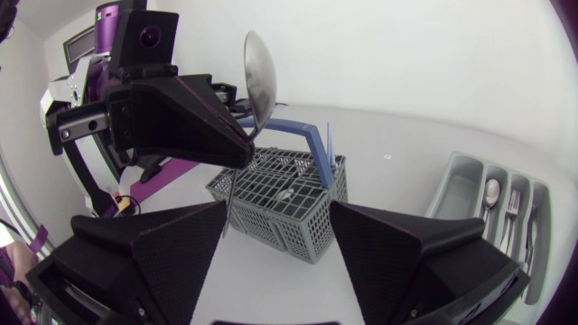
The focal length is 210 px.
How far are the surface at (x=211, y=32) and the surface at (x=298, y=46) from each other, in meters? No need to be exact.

~0.86 m

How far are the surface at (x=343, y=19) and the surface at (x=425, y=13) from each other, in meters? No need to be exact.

~0.31 m

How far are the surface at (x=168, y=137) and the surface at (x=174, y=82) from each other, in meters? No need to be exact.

~0.03 m

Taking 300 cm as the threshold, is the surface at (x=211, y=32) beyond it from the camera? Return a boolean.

false

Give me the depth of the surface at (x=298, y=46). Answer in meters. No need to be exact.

~0.85 m

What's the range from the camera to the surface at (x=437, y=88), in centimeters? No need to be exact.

~50 cm

